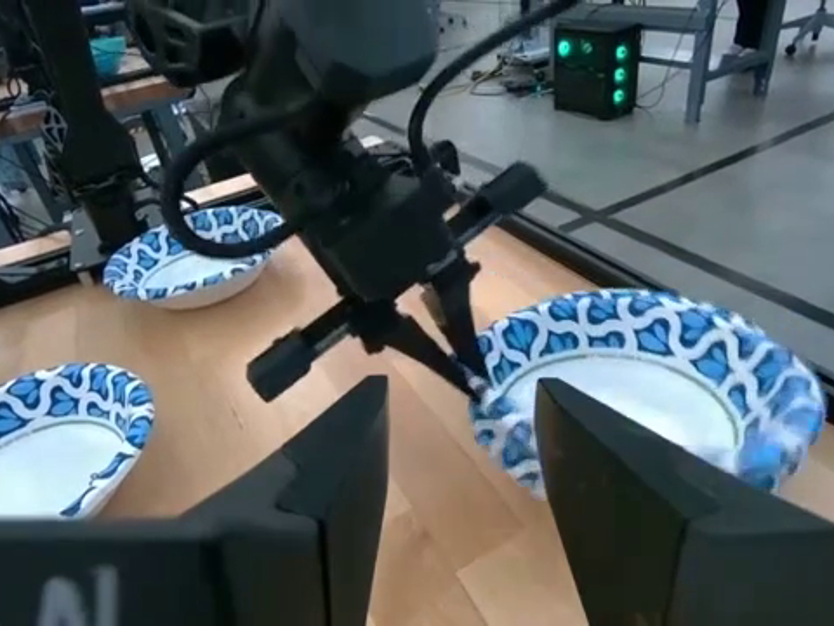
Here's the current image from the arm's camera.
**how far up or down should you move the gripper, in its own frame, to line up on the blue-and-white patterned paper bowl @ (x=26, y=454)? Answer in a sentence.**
In the gripper's own frame, the vertical correction needed to align with the blue-and-white patterned paper bowl @ (x=26, y=454) is 7.3 inches down.

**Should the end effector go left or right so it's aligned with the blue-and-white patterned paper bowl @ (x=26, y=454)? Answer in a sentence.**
To line up with the blue-and-white patterned paper bowl @ (x=26, y=454), the gripper must shift left.

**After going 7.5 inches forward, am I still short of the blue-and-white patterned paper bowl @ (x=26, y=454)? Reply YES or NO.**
YES

